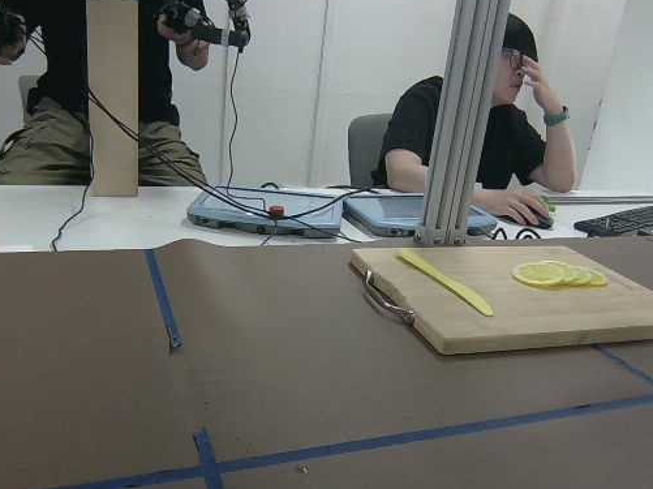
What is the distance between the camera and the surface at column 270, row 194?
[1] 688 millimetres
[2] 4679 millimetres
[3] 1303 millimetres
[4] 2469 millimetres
[3]
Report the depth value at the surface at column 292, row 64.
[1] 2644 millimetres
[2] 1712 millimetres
[1]
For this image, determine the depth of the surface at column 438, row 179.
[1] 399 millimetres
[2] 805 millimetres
[2]
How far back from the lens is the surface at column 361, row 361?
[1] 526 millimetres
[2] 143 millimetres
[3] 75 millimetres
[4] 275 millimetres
[1]
